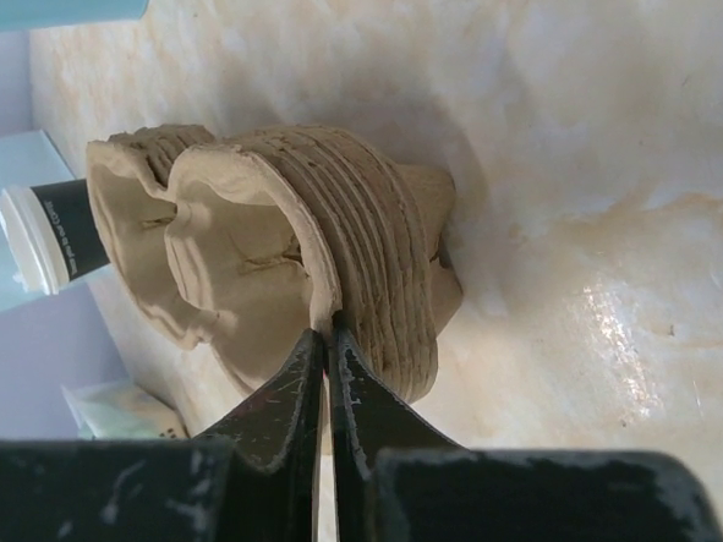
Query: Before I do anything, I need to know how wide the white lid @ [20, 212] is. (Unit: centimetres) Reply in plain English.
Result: In reality, the white lid @ [20, 212] is 3.5 cm wide.
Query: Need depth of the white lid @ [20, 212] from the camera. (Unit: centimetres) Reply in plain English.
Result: Seen from the camera, the white lid @ [20, 212] lies at a depth of 38.7 cm.
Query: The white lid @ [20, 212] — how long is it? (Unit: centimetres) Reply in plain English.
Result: Tip to tip, the white lid @ [20, 212] measures about 8.5 cm.
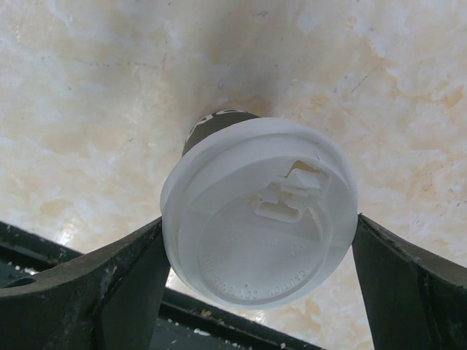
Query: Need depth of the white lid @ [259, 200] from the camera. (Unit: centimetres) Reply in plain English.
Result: Seen from the camera, the white lid @ [259, 200] lies at a depth of 12.0 cm.
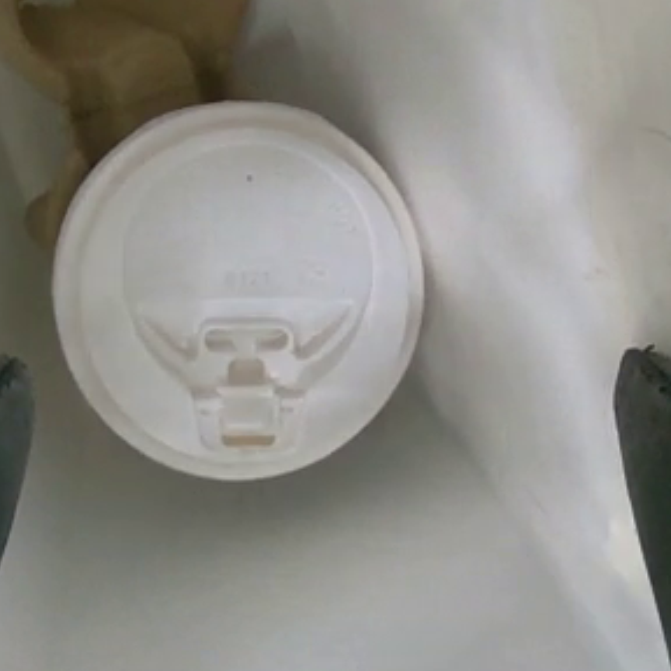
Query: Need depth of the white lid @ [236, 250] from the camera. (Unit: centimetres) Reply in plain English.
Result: Seen from the camera, the white lid @ [236, 250] lies at a depth of 23.4 cm.
